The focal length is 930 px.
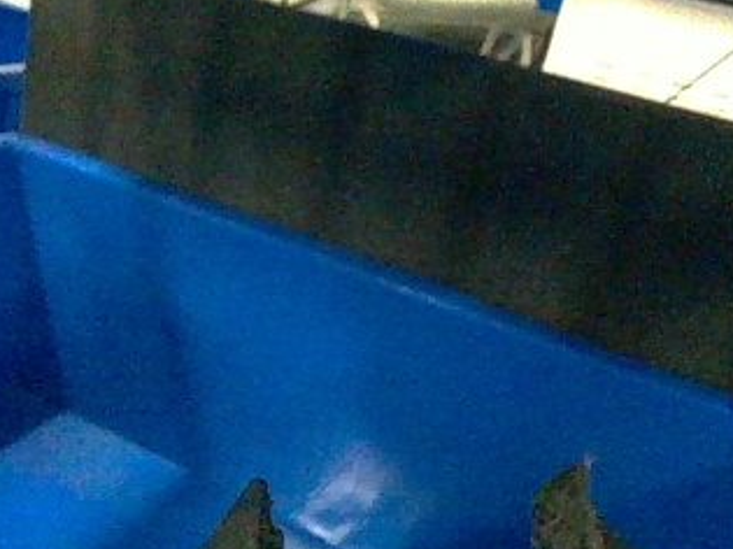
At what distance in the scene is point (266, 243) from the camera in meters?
0.48

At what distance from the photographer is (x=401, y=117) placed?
45.4 cm

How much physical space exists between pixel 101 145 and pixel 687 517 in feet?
1.20

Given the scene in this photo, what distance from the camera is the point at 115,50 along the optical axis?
51.7 centimetres

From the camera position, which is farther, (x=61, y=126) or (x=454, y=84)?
(x=61, y=126)

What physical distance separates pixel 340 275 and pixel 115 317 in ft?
0.51

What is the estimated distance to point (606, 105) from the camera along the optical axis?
415 mm

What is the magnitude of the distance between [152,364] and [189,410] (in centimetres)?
3.5

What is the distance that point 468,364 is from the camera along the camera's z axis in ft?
1.48

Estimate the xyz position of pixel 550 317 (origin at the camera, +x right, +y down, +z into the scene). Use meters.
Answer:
(0.086, 0.021, 0.448)

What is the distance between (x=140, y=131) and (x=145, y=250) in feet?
0.22

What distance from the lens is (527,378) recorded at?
44.1cm

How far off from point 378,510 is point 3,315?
0.849 ft

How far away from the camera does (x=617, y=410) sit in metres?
0.43

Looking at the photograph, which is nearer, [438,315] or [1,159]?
[438,315]

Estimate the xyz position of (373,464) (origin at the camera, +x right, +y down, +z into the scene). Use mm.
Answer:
(3, 100, 493)

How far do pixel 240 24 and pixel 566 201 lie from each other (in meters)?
0.19

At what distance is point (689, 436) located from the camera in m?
0.42

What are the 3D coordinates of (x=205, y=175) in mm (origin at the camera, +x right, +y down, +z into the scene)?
(-88, -54, 510)

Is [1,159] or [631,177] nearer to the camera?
[631,177]

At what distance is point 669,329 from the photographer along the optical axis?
0.43 meters
